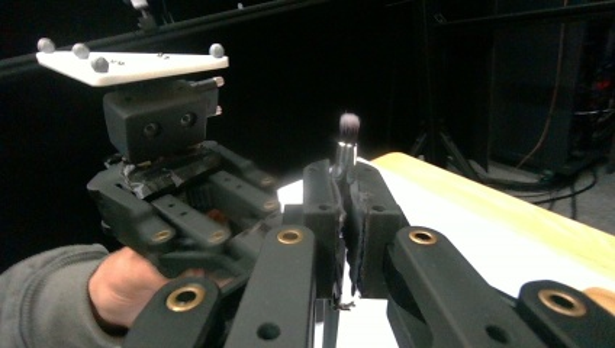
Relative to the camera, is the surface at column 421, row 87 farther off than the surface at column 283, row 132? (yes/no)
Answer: yes
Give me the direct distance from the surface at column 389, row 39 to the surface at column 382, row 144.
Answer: About 0.49 m.
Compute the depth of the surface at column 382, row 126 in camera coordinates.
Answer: It's about 1.55 m away.
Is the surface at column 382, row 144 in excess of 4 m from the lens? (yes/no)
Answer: no
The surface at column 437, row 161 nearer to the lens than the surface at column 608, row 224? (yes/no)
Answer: no
